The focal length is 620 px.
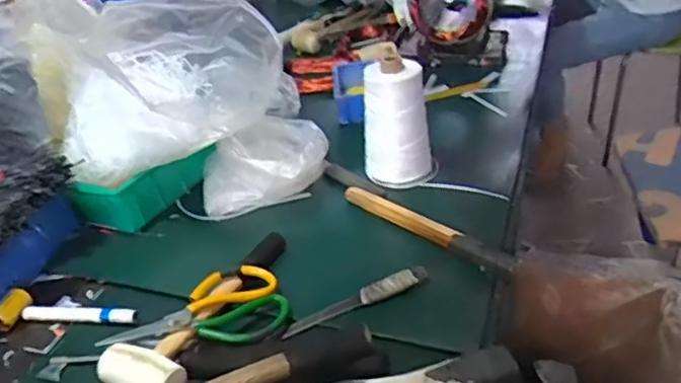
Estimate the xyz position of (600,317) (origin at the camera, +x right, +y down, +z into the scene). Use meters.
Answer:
(0.472, 0.229, 1.123)

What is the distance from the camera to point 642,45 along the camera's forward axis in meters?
2.084

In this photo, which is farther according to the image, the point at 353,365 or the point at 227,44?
the point at 227,44

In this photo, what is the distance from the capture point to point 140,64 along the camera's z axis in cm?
90.4

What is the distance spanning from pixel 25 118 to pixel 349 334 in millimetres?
524

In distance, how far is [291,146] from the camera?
94.3cm

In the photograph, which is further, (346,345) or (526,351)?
(526,351)

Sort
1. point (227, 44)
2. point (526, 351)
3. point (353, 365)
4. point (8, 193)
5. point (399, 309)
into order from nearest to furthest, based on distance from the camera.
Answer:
point (353, 365)
point (399, 309)
point (8, 193)
point (227, 44)
point (526, 351)

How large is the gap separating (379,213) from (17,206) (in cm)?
43.2

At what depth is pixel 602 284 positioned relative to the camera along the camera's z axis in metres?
1.118

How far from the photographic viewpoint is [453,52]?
3.947 ft

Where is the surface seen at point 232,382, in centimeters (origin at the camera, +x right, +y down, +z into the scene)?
(-10.0, 17.6, 57.0)

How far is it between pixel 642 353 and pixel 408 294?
70.4cm

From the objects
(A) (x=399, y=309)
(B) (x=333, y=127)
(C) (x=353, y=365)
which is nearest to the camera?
(C) (x=353, y=365)

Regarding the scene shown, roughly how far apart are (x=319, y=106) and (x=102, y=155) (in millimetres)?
415

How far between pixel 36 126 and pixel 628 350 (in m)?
1.075

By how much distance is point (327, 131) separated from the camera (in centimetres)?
110.3

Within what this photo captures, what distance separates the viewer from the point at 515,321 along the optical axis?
1.188 metres

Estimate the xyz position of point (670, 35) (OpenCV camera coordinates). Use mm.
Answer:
(1081, -510, 2025)

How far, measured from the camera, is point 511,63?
47.74 inches

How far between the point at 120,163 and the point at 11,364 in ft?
0.900

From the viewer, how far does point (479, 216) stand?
86.6 cm

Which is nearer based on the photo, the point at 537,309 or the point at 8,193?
the point at 8,193
